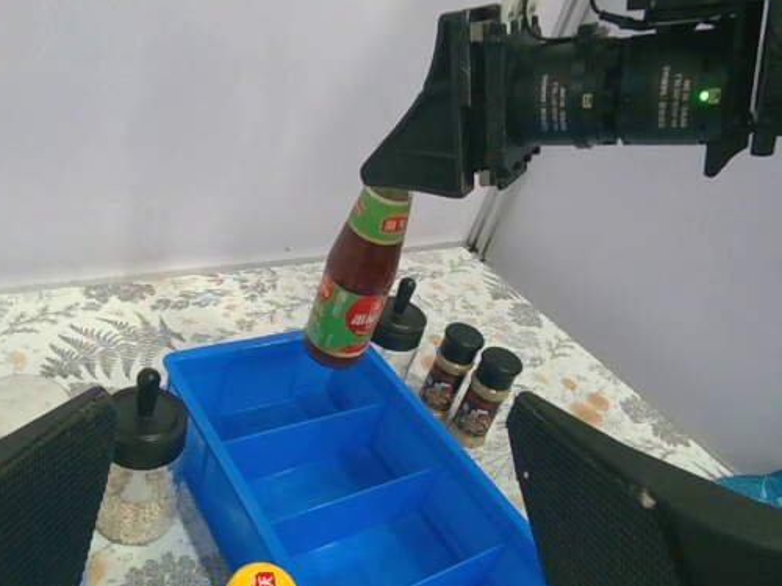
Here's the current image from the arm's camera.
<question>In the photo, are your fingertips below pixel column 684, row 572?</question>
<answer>no</answer>
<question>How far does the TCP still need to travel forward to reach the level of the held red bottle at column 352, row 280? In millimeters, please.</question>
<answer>252 millimeters</answer>
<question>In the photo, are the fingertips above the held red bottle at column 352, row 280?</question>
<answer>no</answer>
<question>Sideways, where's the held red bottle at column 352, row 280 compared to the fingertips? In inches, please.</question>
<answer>0.9 inches right</answer>
